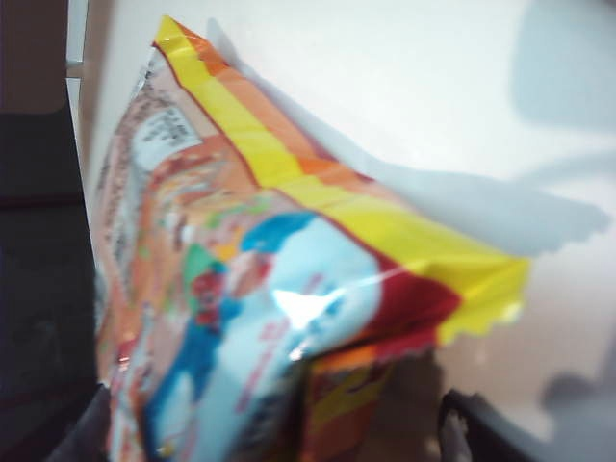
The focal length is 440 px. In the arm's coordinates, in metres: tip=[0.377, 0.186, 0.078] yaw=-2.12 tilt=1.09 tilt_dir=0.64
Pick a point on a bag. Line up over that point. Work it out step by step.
Bag: at (250, 289)
Spot straight below the gripper: (272, 399)
Offset right in the image ≈ 0.015 m, ignoring height (the point only appears left of the landing spot because of the viewpoint)
Offset up in the image ≈ 0.033 m
Image right, in the arm's axes = (cos(yaw), sin(yaw)) = (cos(-2.12), sin(-2.12)) = (-0.522, -0.853)
Image up, in the arm's axes = (-sin(yaw), cos(yaw)) = (0.853, -0.522)
Move = offset right · image right + offset up · image up = 0.015 · (-0.522, -0.853) + 0.033 · (0.853, -0.522) = (0.020, -0.030) m
Target = tip + move = (0.377, 0.186) + (0.020, -0.030) = (0.397, 0.156) m
Length of the move = √(0.020² + (-0.030)²) = 0.036 m
Lined up already (within 0.02 m)? 0.036 ≥ 0.02, so no
